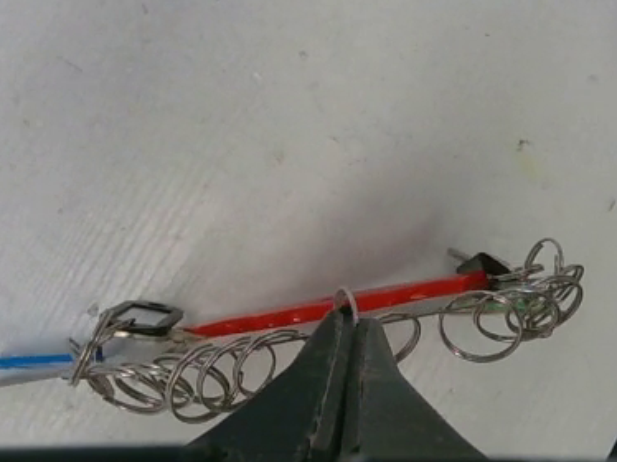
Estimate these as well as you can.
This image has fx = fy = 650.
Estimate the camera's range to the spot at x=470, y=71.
27.8 centimeters
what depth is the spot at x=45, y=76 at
26.2 centimeters
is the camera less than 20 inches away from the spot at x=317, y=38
yes
